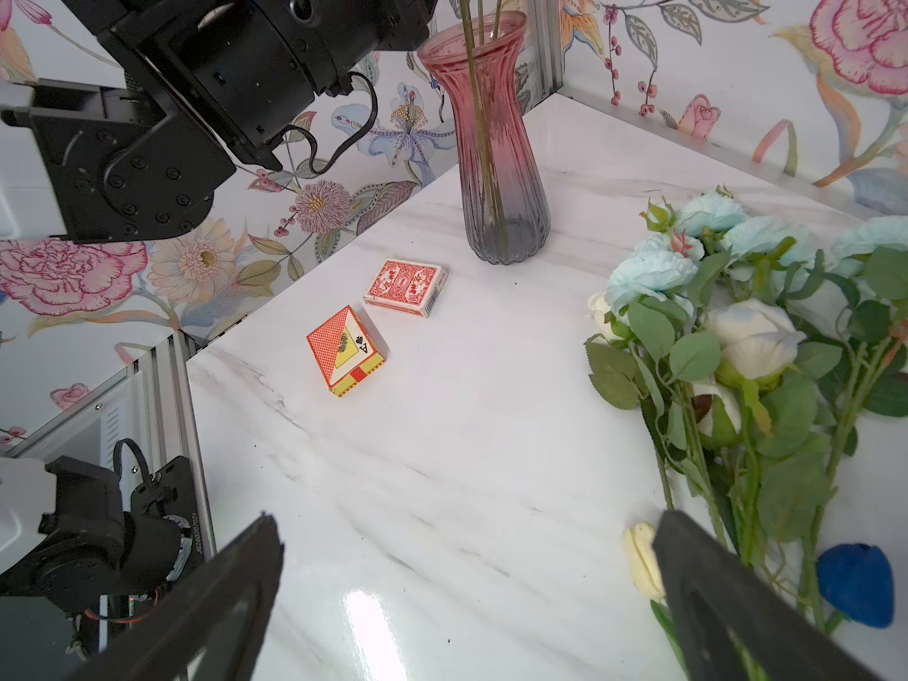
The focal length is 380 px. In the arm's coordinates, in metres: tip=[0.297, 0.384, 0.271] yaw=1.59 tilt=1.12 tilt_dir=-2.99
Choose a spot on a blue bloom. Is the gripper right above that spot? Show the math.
Blue bloom: at (857, 584)
Where the gripper would land: (551, 601)
Gap right in the picture ≈ 0.185 m
Gap up in the picture ≈ 0.005 m
Picture right, in the arm's axes = (cos(yaw), sin(yaw)) = (cos(1.59), sin(1.59)) = (-0.019, 1.000)
Picture up, in the arm's axes = (-sin(yaw), cos(yaw)) = (-1.000, -0.019)
Move = gap right × picture right + gap up × picture up = 0.185 × (-0.019, 1.000) + 0.005 × (-1.000, -0.019) = (-0.009, 0.185) m
Target = tip + move = (0.297, 0.384) + (-0.009, 0.185) = (0.288, 0.569) m
Length of the move = √((-0.009)² + 0.185²) = 0.185 m
Lined up (within 0.02 m)? 0.185 ≥ 0.02, so no
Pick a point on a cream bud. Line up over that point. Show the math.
Cream bud: at (640, 560)
Where the gripper would land: (551, 601)
Gap right in the picture ≈ 0.067 m
Gap up in the picture ≈ 0.021 m
Picture right, in the arm's axes = (cos(yaw), sin(yaw)) = (cos(1.59), sin(1.59)) = (-0.019, 1.000)
Picture up, in the arm's axes = (-sin(yaw), cos(yaw)) = (-1.000, -0.019)
Move = gap right × picture right + gap up × picture up = 0.067 × (-0.019, 1.000) + 0.021 × (-1.000, -0.019) = (-0.022, 0.067) m
Target = tip + move = (0.297, 0.384) + (-0.022, 0.067) = (0.275, 0.451) m
Length of the move = √((-0.022)² + 0.067²) = 0.071 m
Lined up to begin with (within 0.02 m)? 0.071 ≥ 0.02, so no
